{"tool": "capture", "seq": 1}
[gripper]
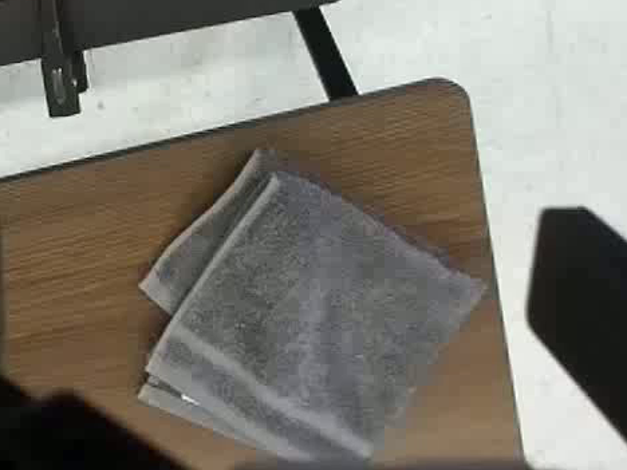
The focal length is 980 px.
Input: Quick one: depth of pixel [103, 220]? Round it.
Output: The camera is 0.6 m from pixel [103, 220].
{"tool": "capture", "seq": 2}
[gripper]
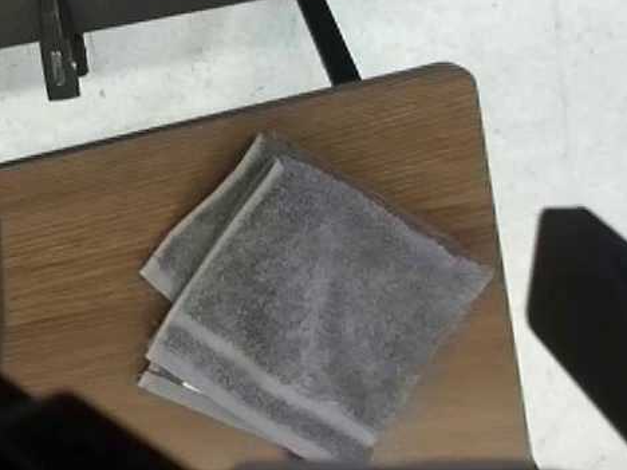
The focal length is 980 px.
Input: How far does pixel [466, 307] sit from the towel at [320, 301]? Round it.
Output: 0.1 m
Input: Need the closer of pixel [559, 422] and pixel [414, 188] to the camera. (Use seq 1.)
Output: It looks like pixel [414, 188] is nearer.
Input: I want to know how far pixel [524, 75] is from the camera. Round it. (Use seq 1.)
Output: Close to 1.4 m.
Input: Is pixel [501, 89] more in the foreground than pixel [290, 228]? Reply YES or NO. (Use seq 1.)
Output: NO
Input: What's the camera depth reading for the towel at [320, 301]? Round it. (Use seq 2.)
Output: It's 0.7 m away.
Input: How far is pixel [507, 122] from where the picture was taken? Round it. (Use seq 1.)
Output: I'd say 1.4 m.
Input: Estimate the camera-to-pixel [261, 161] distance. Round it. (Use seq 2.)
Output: That's 0.6 m.
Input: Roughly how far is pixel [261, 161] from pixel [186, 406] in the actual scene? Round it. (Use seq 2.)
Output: That's roughly 0.2 m.
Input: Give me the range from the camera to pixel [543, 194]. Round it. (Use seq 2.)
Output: Roughly 1.4 m.
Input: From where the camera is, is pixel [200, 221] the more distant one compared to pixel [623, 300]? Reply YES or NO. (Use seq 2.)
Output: YES
